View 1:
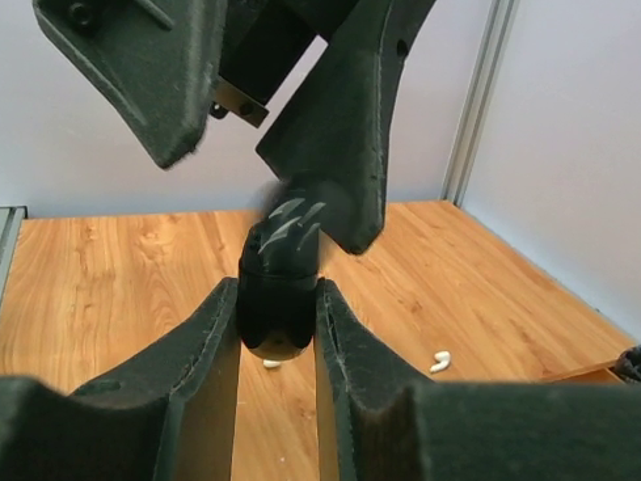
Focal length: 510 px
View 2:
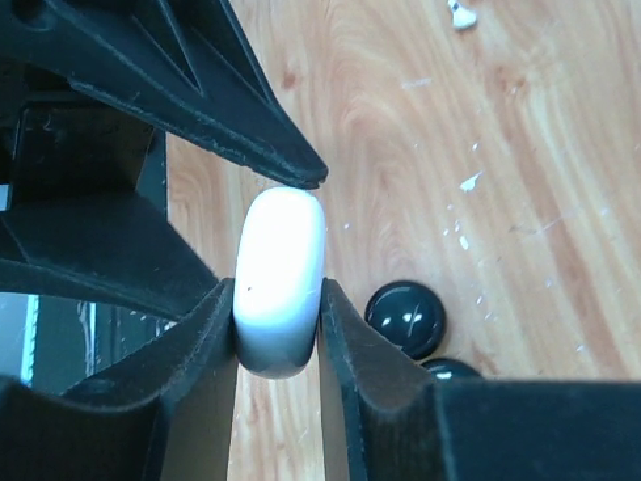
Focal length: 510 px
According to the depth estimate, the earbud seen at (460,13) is 386 millimeters from the camera.
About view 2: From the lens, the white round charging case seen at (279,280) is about 111 millimeters away.
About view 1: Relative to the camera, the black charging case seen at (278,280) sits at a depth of 124 millimeters.
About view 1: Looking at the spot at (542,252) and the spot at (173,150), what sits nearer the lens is the spot at (173,150).
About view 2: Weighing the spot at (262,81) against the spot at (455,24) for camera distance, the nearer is the spot at (262,81).
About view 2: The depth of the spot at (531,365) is 292 millimeters.
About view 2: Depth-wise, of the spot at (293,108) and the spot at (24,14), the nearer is the spot at (24,14).
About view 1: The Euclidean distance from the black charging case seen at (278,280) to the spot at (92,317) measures 476 millimeters.
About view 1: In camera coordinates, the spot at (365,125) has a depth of 161 millimeters.
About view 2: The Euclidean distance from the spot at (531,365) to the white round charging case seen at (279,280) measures 230 millimeters.
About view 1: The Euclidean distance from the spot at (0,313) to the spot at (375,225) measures 516 millimeters.
